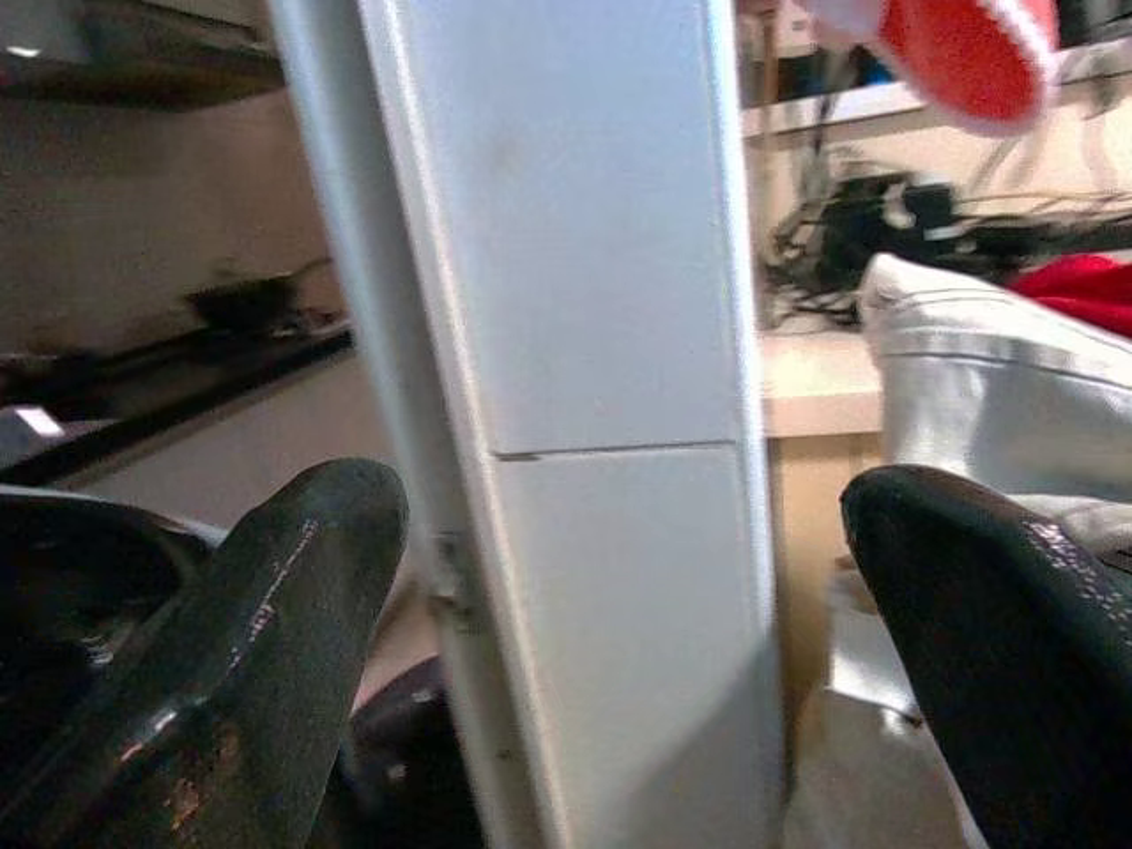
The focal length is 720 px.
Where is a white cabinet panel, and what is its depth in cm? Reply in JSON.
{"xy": [568, 266], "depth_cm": 30.4}
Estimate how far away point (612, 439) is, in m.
0.33
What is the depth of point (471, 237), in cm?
30.6
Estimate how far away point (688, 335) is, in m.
0.31
